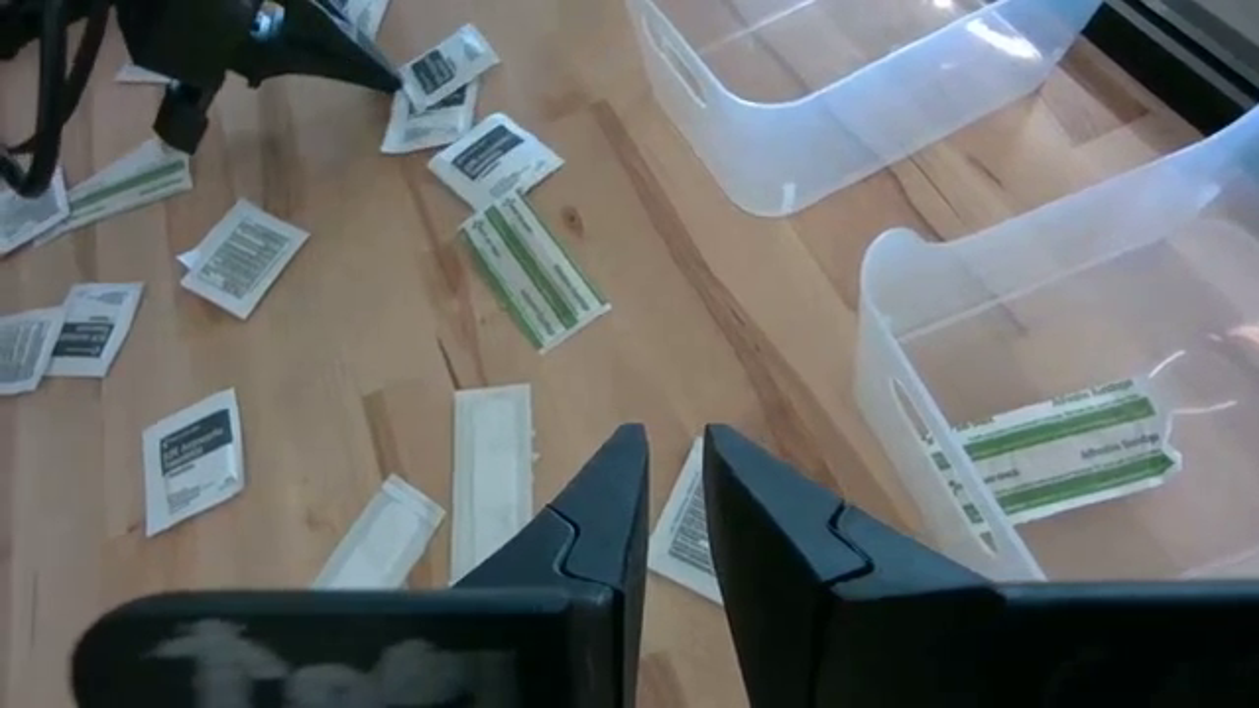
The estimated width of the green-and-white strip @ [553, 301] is 0.04m.
